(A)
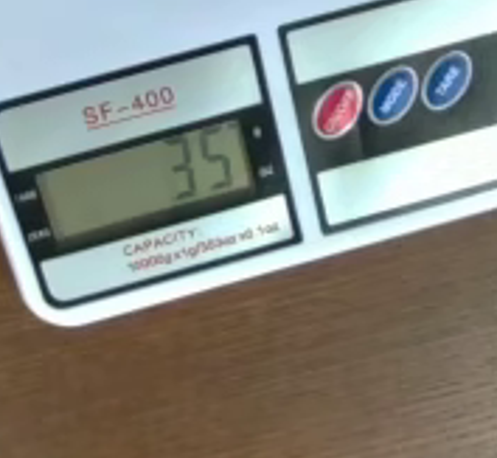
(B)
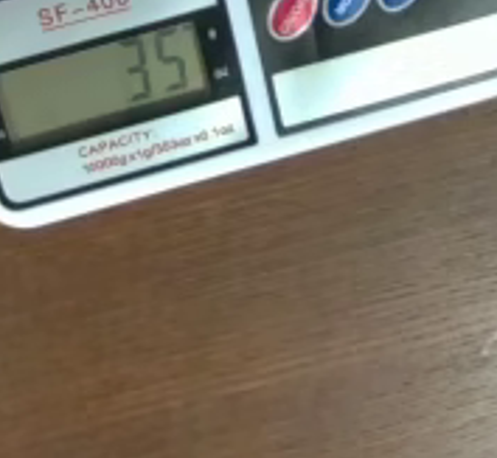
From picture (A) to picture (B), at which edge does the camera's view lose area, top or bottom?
Top.
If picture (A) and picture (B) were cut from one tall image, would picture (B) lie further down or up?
Down.
